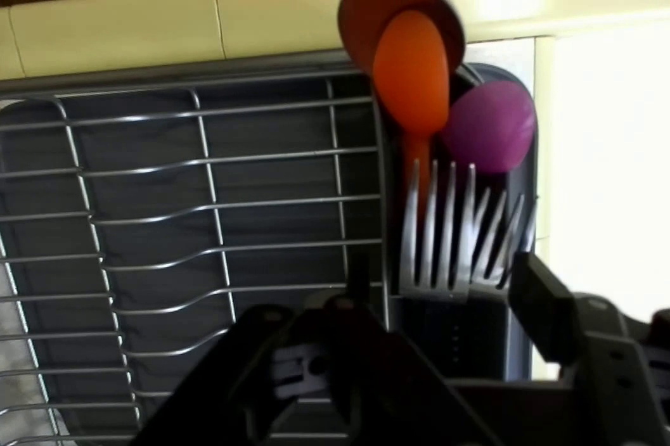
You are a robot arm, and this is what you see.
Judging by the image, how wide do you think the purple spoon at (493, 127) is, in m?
Approx. 0.032 m.
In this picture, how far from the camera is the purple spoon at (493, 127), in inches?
Approx. 6.6 in.
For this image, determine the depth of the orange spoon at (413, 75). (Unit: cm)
Approx. 16.2 cm.
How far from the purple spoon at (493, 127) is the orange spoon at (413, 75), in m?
Approx. 0.034 m.
